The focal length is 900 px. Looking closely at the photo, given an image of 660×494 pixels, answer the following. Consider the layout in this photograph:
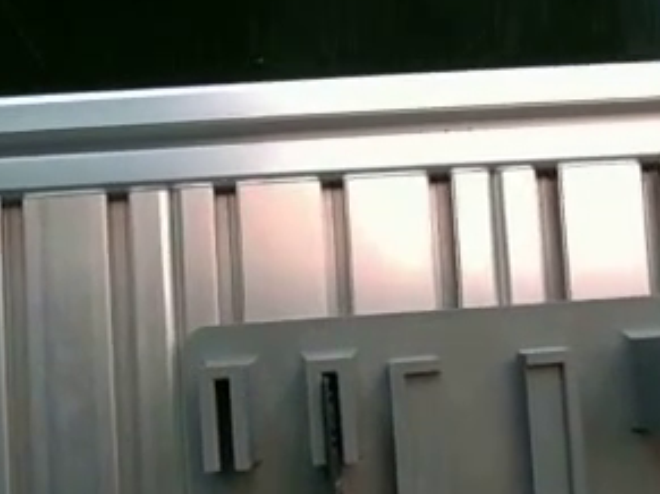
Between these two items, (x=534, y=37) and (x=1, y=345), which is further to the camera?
(x=534, y=37)

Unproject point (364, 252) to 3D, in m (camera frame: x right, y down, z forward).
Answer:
(0.013, 0.002, 0.332)

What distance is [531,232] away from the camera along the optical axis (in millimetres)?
334

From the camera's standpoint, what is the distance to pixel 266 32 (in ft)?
3.92

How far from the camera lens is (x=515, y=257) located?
0.33 m

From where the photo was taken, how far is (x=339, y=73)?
46.64 inches

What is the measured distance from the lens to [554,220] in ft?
1.10

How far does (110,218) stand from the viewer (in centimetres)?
33.5

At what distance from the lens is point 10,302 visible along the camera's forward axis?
330 millimetres

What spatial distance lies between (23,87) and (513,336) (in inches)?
39.95

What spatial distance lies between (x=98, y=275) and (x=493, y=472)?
6.28 inches

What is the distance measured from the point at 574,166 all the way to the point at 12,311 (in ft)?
0.70

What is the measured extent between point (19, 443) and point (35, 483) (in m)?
0.02

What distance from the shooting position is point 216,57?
1.19 metres

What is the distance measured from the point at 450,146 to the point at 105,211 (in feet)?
0.42

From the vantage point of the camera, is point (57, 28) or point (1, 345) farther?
point (57, 28)

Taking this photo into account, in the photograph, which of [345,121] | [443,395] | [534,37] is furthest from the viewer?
[534,37]

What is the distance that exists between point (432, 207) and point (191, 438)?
12.2 centimetres

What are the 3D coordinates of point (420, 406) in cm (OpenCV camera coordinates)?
(3.2, 5.6, 31.1)

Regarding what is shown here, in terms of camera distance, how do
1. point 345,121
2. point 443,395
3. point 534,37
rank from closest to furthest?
point 443,395, point 345,121, point 534,37

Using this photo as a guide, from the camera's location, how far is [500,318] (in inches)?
12.68

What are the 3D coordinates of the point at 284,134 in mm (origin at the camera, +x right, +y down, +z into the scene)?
(-17, -42, 341)

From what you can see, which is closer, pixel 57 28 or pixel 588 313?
pixel 588 313
